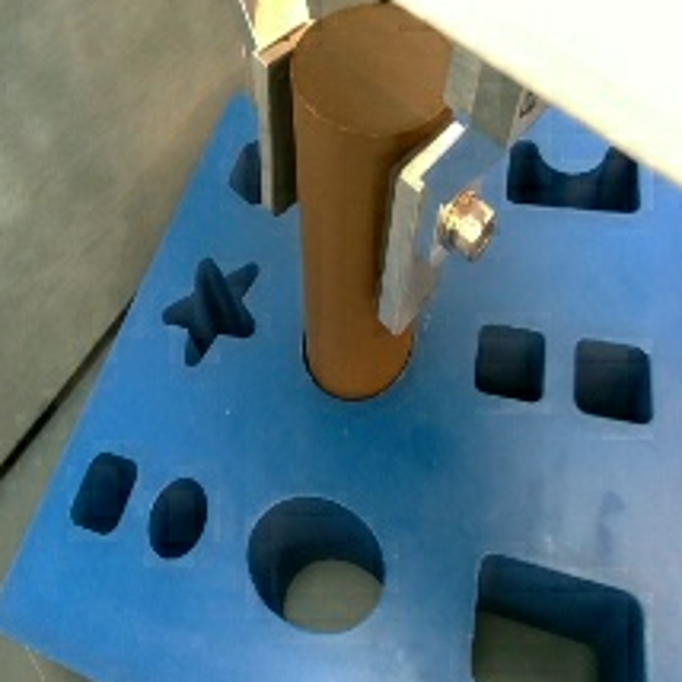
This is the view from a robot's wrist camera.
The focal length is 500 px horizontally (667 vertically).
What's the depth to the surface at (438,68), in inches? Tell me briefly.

The depth of the surface at (438,68) is 5.2 inches.

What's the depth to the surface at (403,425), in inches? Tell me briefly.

The depth of the surface at (403,425) is 6.7 inches.

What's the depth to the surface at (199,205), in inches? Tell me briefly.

The depth of the surface at (199,205) is 9.5 inches.

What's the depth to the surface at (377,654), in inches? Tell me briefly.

The depth of the surface at (377,654) is 5.5 inches.

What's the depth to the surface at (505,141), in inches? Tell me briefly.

The depth of the surface at (505,141) is 4.1 inches.

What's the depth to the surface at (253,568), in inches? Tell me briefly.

The depth of the surface at (253,568) is 6.4 inches.

